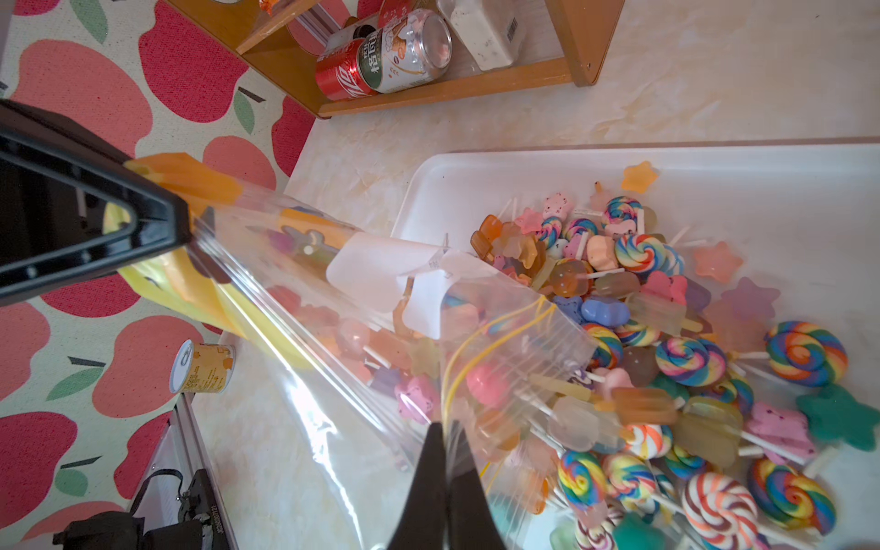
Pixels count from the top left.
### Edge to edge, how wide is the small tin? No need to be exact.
About 94 millimetres

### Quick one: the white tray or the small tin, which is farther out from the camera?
The small tin

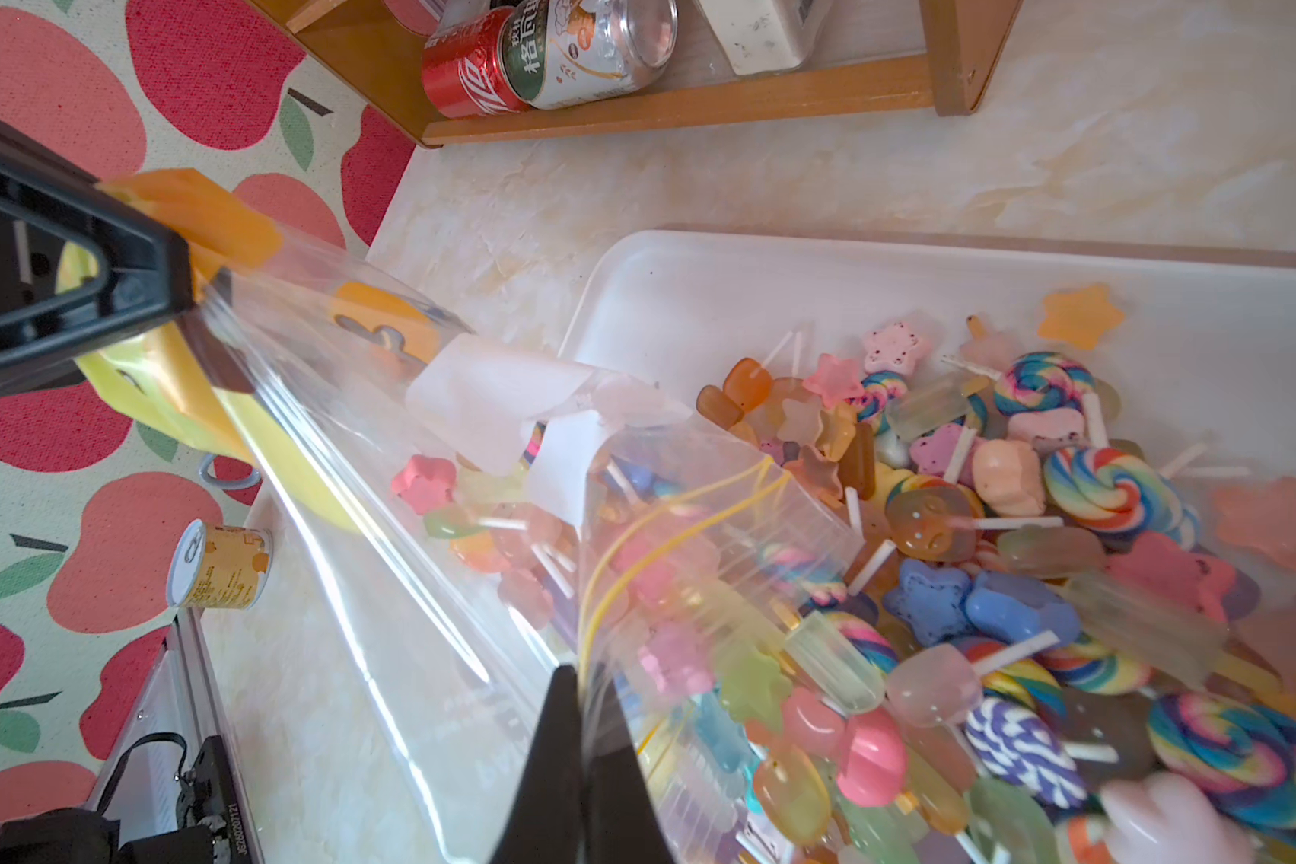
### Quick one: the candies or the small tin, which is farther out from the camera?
The small tin

